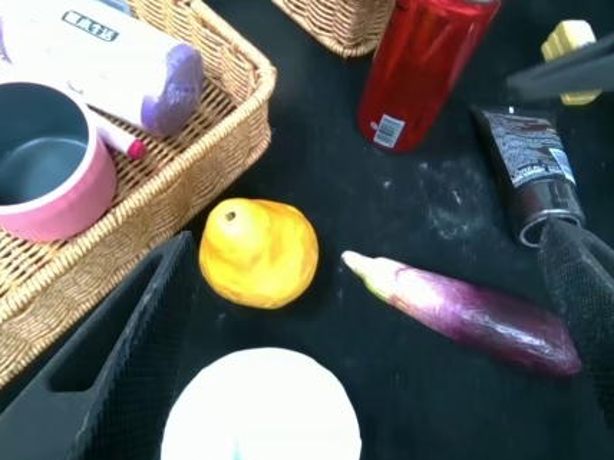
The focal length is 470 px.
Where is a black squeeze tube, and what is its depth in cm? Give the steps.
Location: (520, 138)
Opposite edges: (495, 179), (566, 156)
Size in the image = sqrt((566 - 495)**2 + (179 - 156)**2) = 75 px
True size ~ 5.4 cm
Depth = focal length * true size / size in the image = 470 * 5.4 / 75 = 33.8 cm
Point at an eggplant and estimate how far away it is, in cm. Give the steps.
Location: (509, 330)
Opposite edges: (451, 338), (471, 285)
Size in the image = sqrt((471 - 451)**2 + (338 - 285)**2) = 57 px
True size ~ 3.6 cm
Depth = focal length * true size / size in the image = 470 * 3.6 / 57 = 29.7 cm
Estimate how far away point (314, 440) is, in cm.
26.0
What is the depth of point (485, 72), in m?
0.407
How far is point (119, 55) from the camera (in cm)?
28.0
